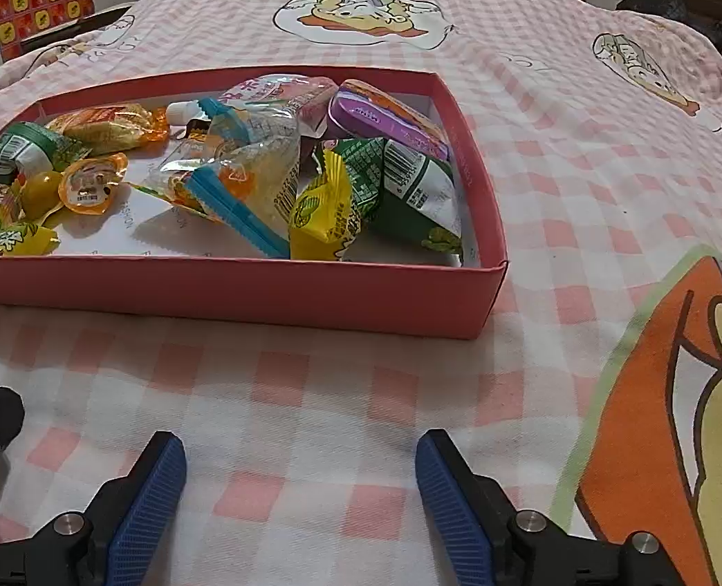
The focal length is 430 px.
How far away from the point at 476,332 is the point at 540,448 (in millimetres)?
40

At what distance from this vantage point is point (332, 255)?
122mm

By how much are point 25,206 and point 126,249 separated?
7.2 centimetres

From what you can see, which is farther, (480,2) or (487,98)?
(480,2)

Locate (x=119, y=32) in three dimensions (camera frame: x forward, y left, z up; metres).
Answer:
(0.544, 0.389, 0.463)

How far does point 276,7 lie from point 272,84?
0.509m

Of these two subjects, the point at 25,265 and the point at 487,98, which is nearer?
the point at 25,265

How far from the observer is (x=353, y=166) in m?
0.145

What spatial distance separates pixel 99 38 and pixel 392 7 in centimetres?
50.3

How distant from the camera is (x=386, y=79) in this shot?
0.228 m

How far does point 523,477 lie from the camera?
3.96 inches

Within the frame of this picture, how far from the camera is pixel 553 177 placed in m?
0.194

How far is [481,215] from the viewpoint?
14.1 cm

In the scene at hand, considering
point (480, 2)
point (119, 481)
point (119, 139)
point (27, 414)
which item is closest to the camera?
point (119, 481)

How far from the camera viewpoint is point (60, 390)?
0.109 metres

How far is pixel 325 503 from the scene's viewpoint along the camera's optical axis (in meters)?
0.096

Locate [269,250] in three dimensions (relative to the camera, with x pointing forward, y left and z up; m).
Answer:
(0.140, 0.030, 0.014)

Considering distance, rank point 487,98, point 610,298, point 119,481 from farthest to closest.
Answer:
point 487,98, point 610,298, point 119,481

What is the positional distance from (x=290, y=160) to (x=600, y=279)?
0.124 meters

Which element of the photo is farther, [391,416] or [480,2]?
[480,2]

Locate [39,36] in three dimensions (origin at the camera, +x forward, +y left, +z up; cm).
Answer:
(129.1, 142.3, 127.1)

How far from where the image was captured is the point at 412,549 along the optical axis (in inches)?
3.49

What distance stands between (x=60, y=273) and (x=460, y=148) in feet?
0.534
